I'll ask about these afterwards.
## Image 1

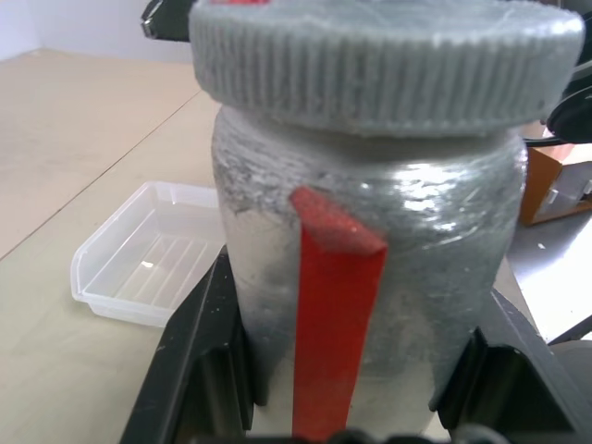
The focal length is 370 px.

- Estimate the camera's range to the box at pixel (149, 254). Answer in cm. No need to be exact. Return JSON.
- {"result_cm": 29}
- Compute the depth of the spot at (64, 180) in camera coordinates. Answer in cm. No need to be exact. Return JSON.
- {"result_cm": 36}
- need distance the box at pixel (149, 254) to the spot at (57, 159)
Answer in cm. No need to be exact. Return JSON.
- {"result_cm": 20}
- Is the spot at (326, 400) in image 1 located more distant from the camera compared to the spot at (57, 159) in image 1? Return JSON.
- {"result": false}
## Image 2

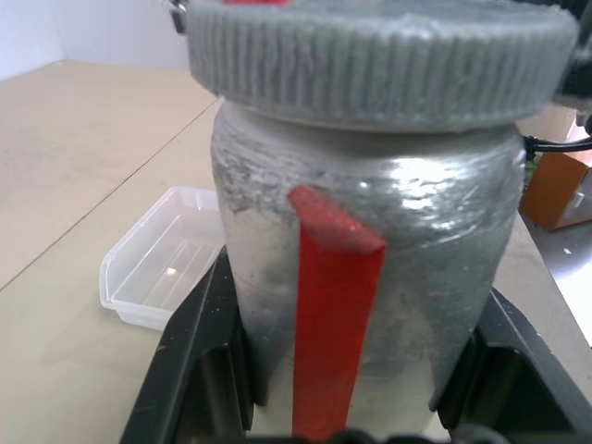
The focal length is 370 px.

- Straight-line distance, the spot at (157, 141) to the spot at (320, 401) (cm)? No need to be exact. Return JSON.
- {"result_cm": 44}
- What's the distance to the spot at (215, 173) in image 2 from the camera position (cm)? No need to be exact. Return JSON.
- {"result_cm": 6}
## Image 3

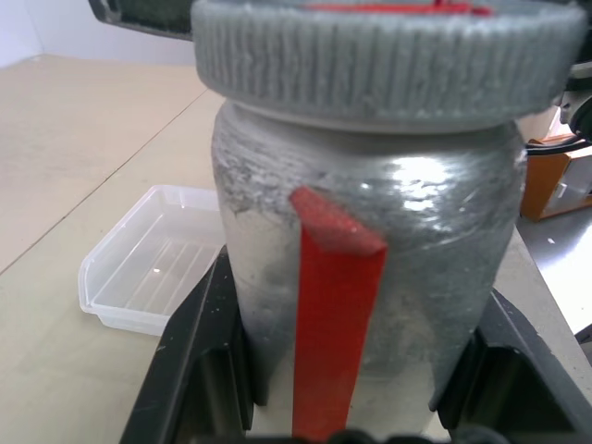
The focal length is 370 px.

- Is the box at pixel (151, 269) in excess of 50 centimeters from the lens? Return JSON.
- {"result": false}
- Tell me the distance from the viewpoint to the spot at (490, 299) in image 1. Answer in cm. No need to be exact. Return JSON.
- {"result_cm": 7}
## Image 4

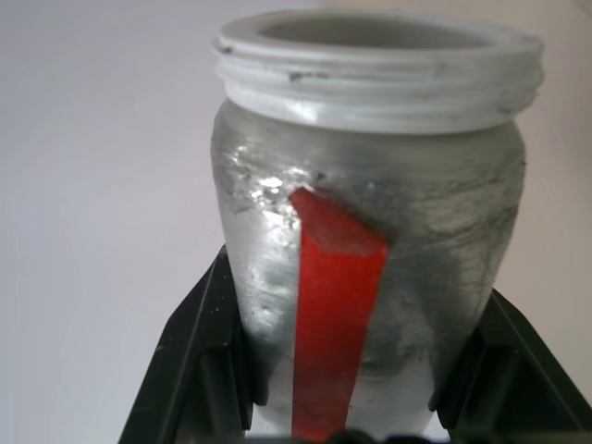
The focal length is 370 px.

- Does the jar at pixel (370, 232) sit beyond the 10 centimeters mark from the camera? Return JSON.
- {"result": false}
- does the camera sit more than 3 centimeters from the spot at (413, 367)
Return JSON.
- {"result": true}
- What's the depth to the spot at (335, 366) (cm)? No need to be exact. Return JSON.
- {"result_cm": 6}
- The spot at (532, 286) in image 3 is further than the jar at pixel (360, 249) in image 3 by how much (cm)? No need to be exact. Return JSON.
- {"result_cm": 20}
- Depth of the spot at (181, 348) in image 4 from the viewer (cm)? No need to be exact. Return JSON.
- {"result_cm": 6}
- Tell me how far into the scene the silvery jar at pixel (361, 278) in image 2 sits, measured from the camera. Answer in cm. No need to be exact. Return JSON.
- {"result_cm": 6}
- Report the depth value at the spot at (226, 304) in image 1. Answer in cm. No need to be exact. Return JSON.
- {"result_cm": 7}
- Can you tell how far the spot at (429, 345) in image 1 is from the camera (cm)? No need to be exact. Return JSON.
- {"result_cm": 6}
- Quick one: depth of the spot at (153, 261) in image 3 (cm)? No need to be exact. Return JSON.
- {"result_cm": 28}
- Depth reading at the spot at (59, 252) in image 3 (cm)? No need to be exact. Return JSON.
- {"result_cm": 28}
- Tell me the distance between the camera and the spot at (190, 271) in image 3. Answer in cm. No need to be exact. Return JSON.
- {"result_cm": 27}
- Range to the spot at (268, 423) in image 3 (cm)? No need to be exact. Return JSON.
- {"result_cm": 7}
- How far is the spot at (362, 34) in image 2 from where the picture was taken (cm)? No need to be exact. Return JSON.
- {"result_cm": 4}
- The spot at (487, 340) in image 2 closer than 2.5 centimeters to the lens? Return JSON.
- {"result": false}
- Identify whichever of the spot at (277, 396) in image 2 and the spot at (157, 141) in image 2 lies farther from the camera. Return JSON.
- {"result": "spot at (157, 141) in image 2"}
